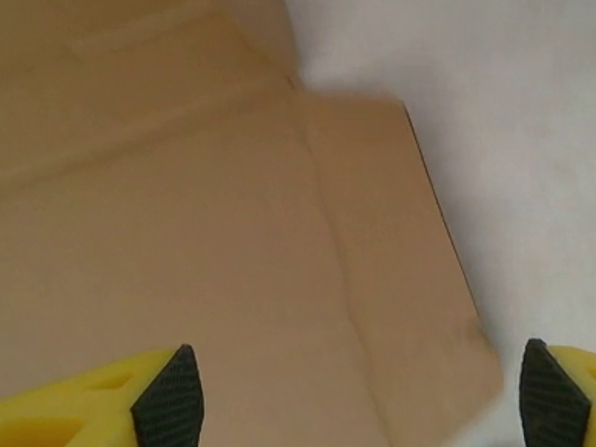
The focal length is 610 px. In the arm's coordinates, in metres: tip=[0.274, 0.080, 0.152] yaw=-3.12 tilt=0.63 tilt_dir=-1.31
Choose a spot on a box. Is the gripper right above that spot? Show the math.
Box: at (97, 243)
Going straight down, the gripper lands at: (422, 299)
Error right in the image ≈ -0.138 m
Error up in the image ≈ 0.022 m
Image right, in the arm's axes = (cos(yaw), sin(yaw)) = (cos(-3.12), sin(-3.12)) = (-1.000, -0.022)
Image up, in the arm's axes = (-sin(yaw), cos(yaw)) = (0.022, -1.000)
Move = error right × image right + error up × image up = -0.138 × (-1.000, -0.022) + 0.022 × (0.022, -1.000) = (0.138, -0.019) m
Target = tip + move = (0.274, 0.080) + (0.138, -0.019) = (0.412, 0.061) m
Distance to move = √(0.138² + (-0.019)²) = 0.139 m
Lined up (within 0.02 m)? 0.139 ≥ 0.02, so no
